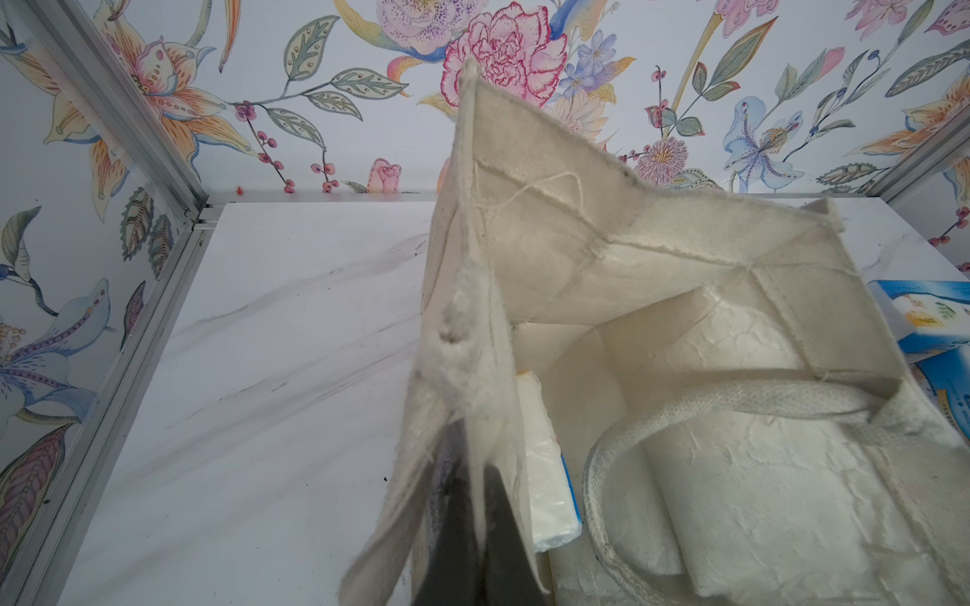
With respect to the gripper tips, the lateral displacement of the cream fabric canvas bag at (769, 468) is 144 mm to the right.
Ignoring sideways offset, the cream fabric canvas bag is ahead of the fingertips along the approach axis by 52 mm.
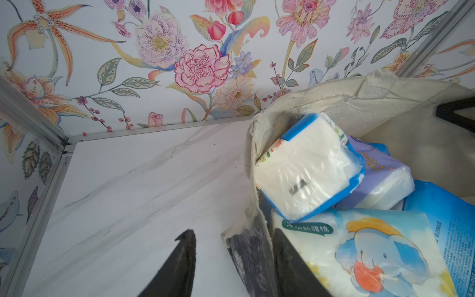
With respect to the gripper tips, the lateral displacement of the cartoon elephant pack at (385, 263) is 119 mm to the right.
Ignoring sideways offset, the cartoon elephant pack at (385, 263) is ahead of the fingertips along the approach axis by 16 mm.
